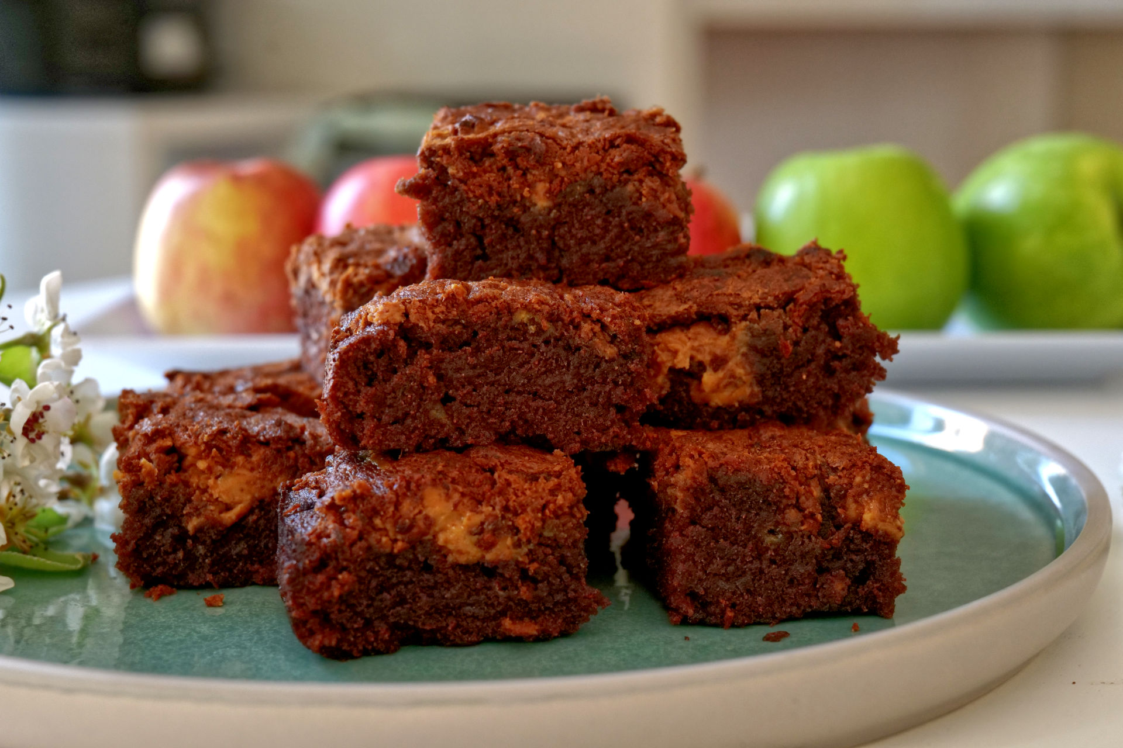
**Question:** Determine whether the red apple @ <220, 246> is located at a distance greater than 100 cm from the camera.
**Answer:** No.

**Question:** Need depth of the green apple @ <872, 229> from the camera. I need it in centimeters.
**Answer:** Looks like 54 cm.

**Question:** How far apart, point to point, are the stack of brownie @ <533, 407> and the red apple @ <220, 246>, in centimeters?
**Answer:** I get 26 cm.

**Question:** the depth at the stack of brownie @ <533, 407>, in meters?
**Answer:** Close to 0.33 m.

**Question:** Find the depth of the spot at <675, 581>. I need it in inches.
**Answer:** About 13 in from the camera.

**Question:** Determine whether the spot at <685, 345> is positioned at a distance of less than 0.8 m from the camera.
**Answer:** Yes.

